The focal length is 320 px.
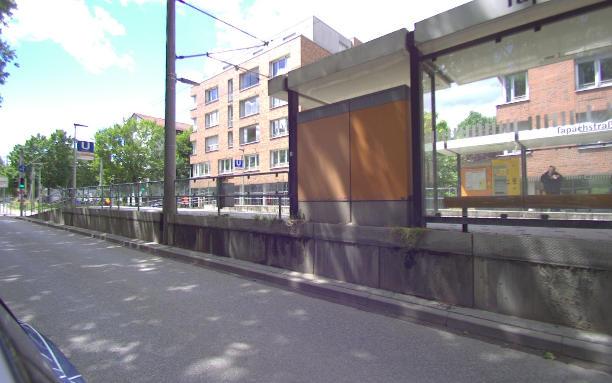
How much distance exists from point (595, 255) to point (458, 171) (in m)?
1.49

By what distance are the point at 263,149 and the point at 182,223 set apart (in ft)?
74.7

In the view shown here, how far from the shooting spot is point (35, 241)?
35.8ft

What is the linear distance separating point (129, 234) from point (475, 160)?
10.4m

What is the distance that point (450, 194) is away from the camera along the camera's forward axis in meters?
4.02

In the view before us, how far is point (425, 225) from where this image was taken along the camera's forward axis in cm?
456

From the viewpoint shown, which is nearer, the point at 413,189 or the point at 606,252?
the point at 606,252

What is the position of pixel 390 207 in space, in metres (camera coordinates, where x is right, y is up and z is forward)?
(1.25, -0.23, 4.45)

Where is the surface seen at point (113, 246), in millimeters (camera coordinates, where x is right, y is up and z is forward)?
(-5557, -1612, 9396)

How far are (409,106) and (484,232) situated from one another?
185cm

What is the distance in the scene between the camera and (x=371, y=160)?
15.3ft

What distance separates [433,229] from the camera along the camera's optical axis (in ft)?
13.0

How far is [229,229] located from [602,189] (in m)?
5.85

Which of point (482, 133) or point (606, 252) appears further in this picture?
point (482, 133)

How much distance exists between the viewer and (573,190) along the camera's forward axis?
132 inches

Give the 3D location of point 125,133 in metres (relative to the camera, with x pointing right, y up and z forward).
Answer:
(-26.25, 8.29, 47.49)

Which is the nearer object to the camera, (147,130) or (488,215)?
(488,215)

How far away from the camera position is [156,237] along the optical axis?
9.16 m

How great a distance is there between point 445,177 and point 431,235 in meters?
0.73

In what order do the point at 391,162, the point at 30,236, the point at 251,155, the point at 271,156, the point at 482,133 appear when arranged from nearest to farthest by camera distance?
1. the point at 482,133
2. the point at 391,162
3. the point at 30,236
4. the point at 271,156
5. the point at 251,155

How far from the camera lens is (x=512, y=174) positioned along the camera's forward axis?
3.51 m

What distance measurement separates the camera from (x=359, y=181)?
15.7ft

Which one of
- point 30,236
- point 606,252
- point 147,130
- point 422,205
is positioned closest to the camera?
point 606,252
